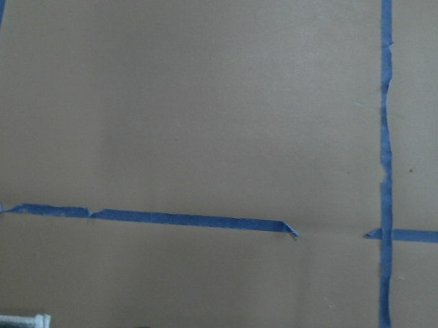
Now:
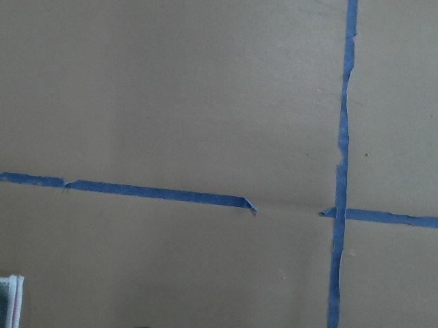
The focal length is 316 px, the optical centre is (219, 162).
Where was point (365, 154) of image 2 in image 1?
[410, 170]
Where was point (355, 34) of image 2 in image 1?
[391, 42]
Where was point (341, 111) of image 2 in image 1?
[381, 124]
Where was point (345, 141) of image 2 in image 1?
[388, 157]
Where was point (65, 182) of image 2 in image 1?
[90, 212]
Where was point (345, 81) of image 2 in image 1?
[383, 93]
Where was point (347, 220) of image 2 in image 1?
[394, 241]
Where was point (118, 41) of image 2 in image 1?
[139, 58]
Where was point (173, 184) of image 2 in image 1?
[206, 209]
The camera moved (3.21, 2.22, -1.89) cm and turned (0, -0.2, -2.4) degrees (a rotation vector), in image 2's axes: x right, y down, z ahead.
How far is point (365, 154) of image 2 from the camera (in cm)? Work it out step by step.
Match in image 1: (410, 170)
Lens distortion: small
With the camera's turn undone = (410, 170) rotated by (0, 0.2, 2.4) degrees = (411, 178)
Shift in x = 411 − 365 = 46 px
Pixels from centre = 411 − 219 = 192 px
Depth = (focal length × move right − pixels from centre × move ahead) / shift = (316 × 3.21 − 192 × (-1.89)) / 46 = (1014.36 − (-362.88)) / 46 = 1377.24 / 46 = 29.9 cm
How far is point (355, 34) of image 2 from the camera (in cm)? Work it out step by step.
Match in image 1: (391, 42)
Lens distortion: small
With the camera's turn undone = (391, 42) rotated by (0, 0.2, 2.4) degrees = (397, 49)
Shift in x = 397 − 355 = 42 px
Pixels from centre = 397 − 219 = 178 px
Depth = (focal length × move right − pixels from centre × move ahead) / shift = (316 × 3.21 − 178 × (-1.89)) / 42 = (1014.36 − (-336.42)) / 42 = 1350.78 / 42 = 32.2 cm
